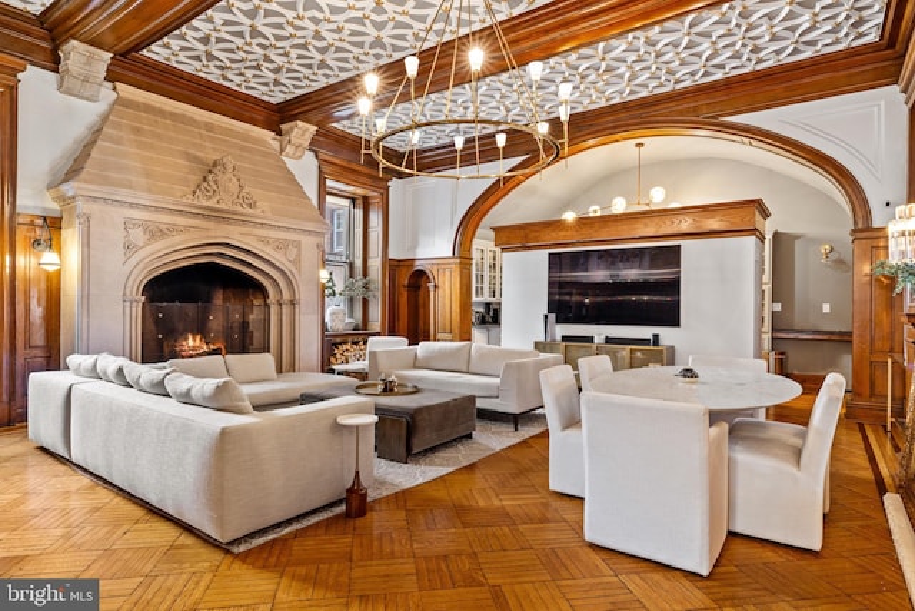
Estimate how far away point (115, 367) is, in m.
3.504
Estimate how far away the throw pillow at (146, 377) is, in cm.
316.1
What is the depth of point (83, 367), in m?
3.838
